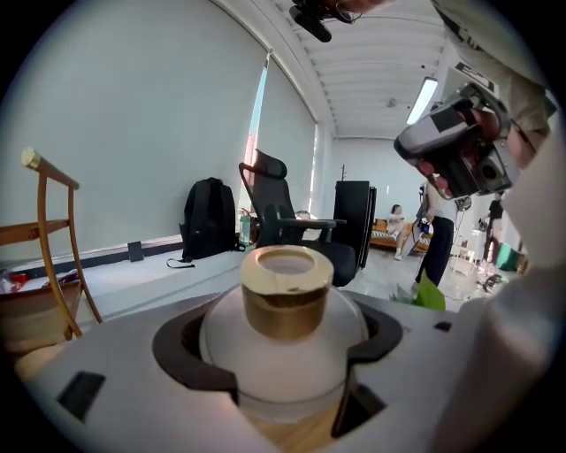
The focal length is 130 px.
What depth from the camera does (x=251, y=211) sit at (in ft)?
4.011

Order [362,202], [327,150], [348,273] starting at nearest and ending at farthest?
[348,273]
[362,202]
[327,150]

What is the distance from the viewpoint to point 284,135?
5.078ft

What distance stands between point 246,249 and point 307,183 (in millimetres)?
1993

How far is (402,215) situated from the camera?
2828mm

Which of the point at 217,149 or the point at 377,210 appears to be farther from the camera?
the point at 377,210

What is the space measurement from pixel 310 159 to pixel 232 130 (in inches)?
77.12

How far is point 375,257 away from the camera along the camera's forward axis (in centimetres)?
226.5

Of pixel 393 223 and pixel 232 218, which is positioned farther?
pixel 393 223

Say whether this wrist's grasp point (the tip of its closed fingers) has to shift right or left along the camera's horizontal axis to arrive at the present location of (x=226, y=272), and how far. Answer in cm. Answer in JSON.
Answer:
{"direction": "left", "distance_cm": 38.1}

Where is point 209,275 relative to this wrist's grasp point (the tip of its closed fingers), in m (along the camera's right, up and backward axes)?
(-0.440, -0.230, -0.586)

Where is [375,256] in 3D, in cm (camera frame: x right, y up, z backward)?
(182.2, -57.7, -231.5)

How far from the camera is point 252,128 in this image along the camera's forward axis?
42.96 inches

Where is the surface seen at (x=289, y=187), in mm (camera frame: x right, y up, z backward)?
(90, 580, -1884)

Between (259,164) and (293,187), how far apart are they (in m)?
1.131

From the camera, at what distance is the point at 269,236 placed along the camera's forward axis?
32.60 inches

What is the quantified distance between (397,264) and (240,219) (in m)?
2.639

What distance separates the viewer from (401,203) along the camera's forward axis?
2823mm

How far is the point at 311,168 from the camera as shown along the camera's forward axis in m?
2.628

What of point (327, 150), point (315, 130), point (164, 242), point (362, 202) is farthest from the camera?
point (327, 150)

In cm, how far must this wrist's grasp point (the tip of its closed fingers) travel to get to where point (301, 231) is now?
42.4

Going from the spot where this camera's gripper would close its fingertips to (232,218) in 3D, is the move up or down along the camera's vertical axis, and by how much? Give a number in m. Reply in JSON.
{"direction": "up", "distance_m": 0.108}

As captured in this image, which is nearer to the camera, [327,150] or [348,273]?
[348,273]

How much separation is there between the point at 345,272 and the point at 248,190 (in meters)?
0.680

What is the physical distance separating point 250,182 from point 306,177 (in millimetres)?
1865

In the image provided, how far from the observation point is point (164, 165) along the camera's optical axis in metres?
0.567

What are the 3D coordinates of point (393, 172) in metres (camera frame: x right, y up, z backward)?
(2.930, 1.439, -2.806)
